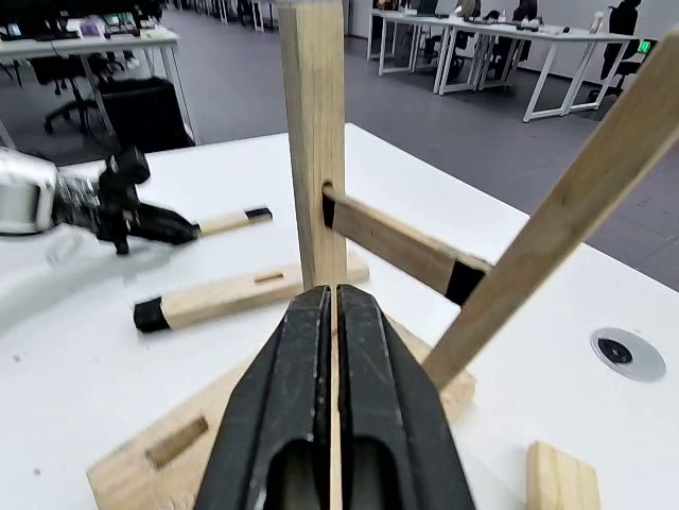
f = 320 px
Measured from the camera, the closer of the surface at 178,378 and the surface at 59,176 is the surface at 178,378.
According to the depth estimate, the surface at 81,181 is 33.6 centimeters from the camera.
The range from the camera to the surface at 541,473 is 19.9 centimeters.
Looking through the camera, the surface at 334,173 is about 21.5 centimeters away.
